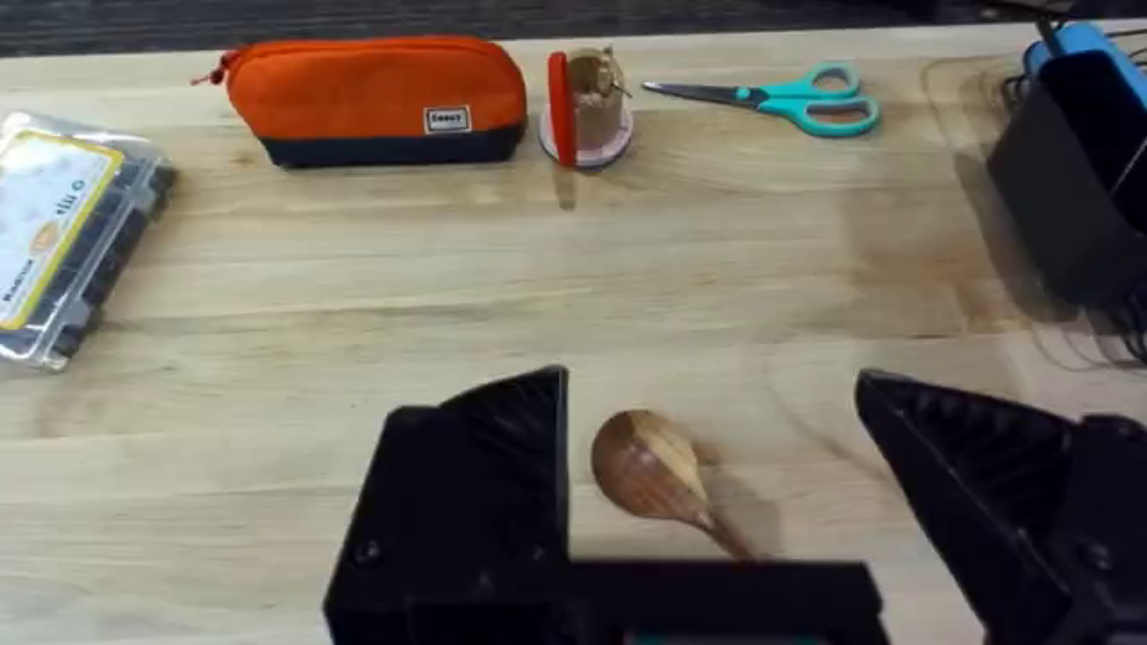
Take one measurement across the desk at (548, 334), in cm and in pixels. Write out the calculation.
True size ~ 77.5 cm
Endpoints: (97, 334), (1088, 334)
Apparent size = 1088 - 97 = 991 px
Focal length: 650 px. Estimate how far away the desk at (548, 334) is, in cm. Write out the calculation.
Distance from the camera = focal length * true size / apparent size = 650 * 77.5 / 991 = 50.8 cm
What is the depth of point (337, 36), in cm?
174.6
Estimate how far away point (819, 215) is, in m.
0.55
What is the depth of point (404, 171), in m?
0.56
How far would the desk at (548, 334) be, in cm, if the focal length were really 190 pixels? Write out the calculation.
Distance from the camera = focal length * true size / apparent size = 190 * 77.5 / 991 = 14.9 cm
